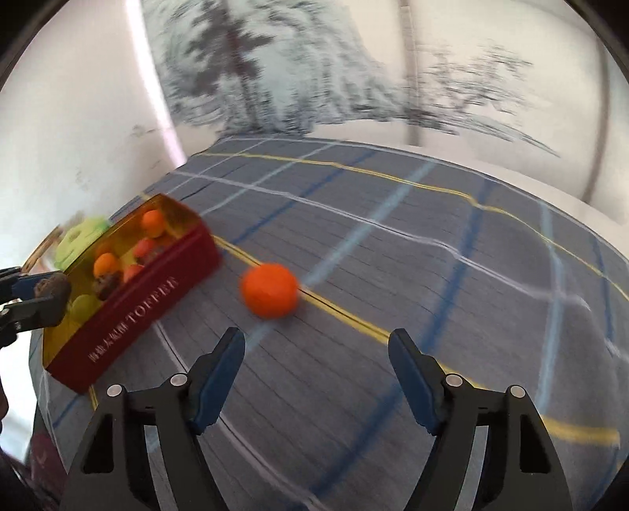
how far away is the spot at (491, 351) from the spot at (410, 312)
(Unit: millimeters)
around 70 millimeters

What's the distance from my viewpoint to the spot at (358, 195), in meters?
around 0.287 meters

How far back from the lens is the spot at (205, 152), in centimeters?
around 61.0 centimeters

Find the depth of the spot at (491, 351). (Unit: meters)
around 0.128 meters

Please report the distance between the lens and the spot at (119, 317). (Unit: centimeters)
around 15.5 centimeters

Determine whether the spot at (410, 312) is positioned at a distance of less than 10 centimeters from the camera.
no

